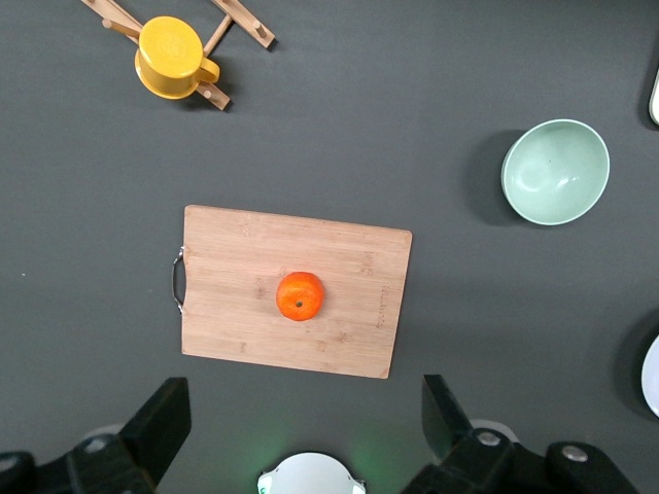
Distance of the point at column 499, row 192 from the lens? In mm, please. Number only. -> 570
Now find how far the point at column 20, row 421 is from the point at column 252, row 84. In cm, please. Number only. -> 68.6
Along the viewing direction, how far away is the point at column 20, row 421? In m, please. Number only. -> 0.680
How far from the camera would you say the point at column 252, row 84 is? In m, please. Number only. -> 0.545
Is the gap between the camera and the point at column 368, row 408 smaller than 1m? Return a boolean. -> true
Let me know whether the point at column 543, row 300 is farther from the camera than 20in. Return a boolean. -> true
